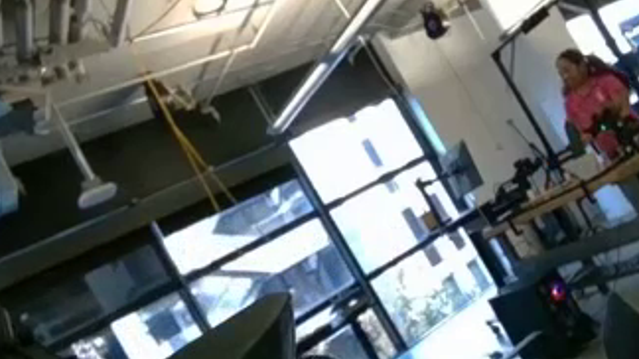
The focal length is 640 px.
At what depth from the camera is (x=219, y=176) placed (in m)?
4.334

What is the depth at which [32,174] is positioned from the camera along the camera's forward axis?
4106mm

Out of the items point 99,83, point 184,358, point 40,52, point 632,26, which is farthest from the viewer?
point 632,26

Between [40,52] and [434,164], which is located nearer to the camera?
[40,52]

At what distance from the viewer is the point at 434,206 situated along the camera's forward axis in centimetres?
446.6

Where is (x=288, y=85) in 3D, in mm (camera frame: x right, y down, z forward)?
(-194, -642, 4572)

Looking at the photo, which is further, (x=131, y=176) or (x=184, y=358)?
(x=131, y=176)

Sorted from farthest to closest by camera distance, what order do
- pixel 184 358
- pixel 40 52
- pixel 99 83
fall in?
pixel 99 83 → pixel 40 52 → pixel 184 358

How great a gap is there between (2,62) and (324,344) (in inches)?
92.43

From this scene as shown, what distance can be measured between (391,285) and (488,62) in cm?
176.0

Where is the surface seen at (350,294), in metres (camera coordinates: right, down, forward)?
(0.211, 0.769, 4.246)

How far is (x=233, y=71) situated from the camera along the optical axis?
4.216 m

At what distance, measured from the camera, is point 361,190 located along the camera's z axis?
4.463 m

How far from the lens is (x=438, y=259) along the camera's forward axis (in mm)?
4441

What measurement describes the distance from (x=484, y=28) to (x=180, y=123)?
2238 millimetres

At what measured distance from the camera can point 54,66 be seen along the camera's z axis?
3.079 m

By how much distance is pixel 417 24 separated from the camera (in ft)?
15.153

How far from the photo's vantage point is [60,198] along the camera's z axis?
4.071 m

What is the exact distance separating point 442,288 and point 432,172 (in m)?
0.827

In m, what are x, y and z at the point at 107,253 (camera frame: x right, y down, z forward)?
(-1.274, 0.459, 4.091)

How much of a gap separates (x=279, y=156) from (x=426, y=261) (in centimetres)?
124.7

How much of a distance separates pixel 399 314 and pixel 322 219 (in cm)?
83.7
